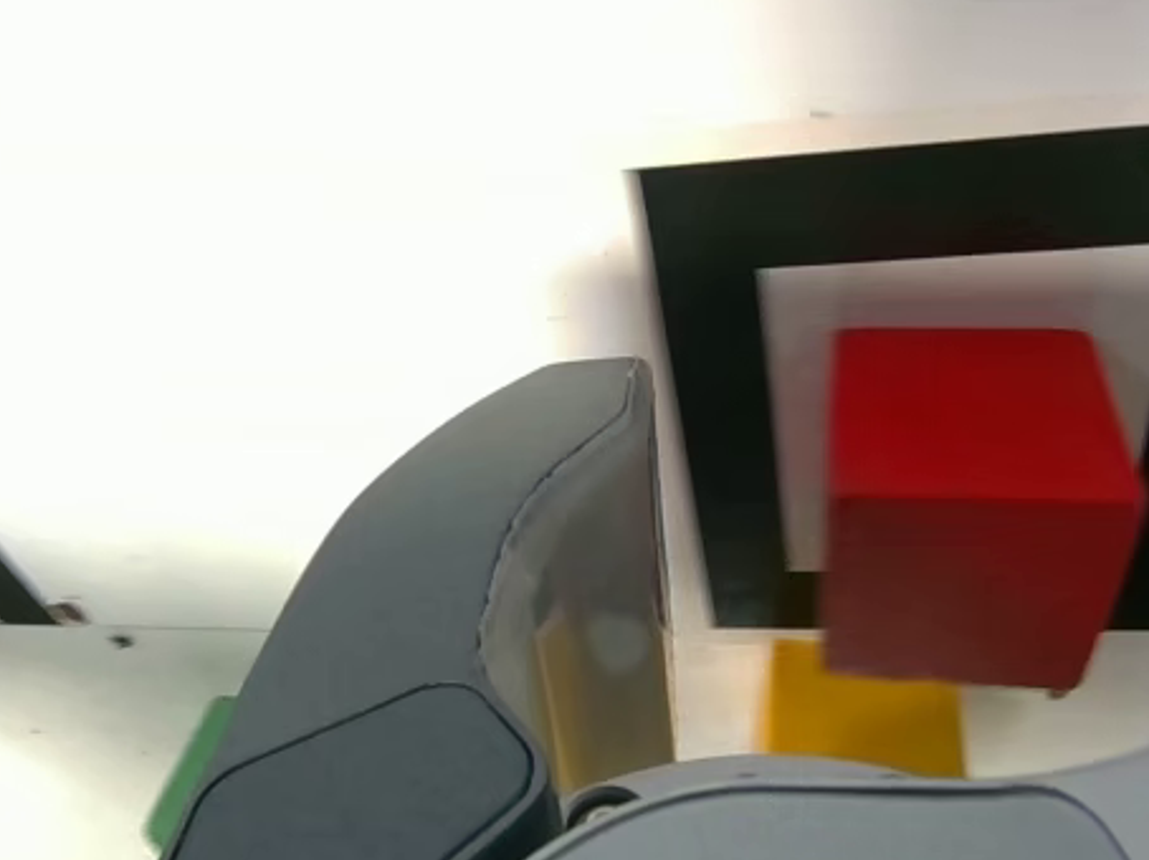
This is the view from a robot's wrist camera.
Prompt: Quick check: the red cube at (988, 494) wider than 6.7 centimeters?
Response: Nope

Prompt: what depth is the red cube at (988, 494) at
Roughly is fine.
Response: 13 centimeters

